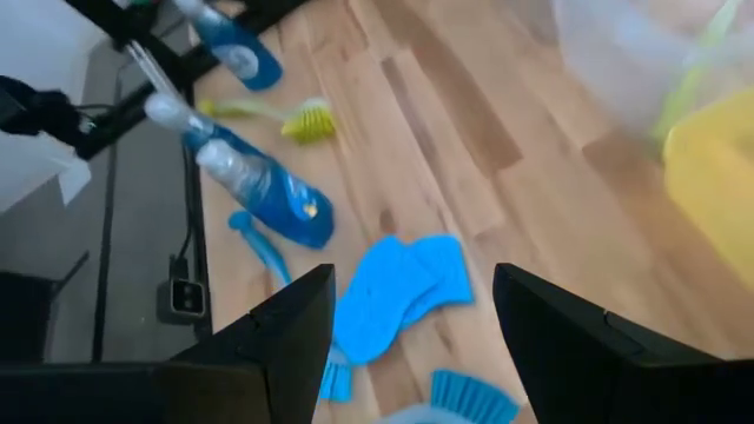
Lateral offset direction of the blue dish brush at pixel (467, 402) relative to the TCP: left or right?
The blue dish brush at pixel (467, 402)? right.
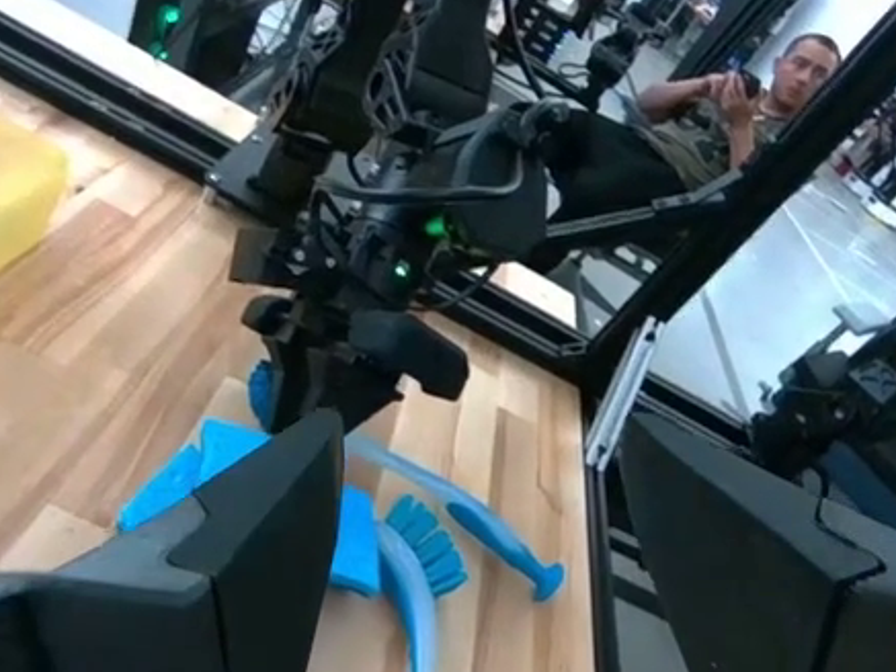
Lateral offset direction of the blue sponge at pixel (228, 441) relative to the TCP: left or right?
The blue sponge at pixel (228, 441)? left.
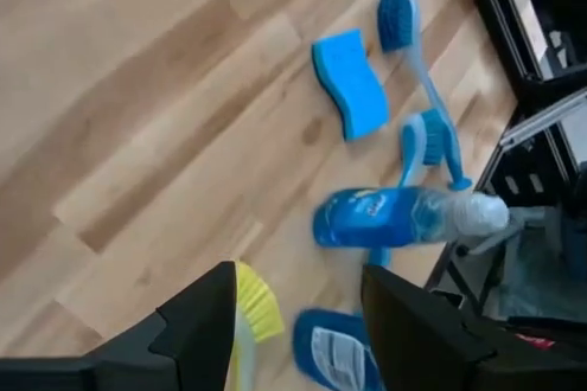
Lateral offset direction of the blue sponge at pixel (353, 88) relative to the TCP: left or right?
The blue sponge at pixel (353, 88)? right.
